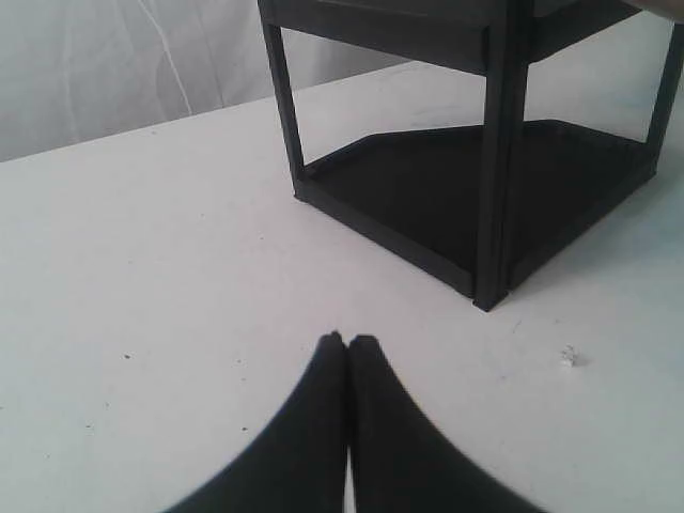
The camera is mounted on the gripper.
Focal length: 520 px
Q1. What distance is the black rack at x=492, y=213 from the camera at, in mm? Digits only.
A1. 296

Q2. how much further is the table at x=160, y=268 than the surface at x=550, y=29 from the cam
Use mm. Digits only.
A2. 159

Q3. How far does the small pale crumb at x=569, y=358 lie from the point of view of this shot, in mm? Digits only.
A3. 298

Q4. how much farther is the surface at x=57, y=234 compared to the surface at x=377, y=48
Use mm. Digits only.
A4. 165

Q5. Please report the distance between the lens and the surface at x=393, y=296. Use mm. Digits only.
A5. 356

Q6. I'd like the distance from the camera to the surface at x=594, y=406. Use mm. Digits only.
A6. 270

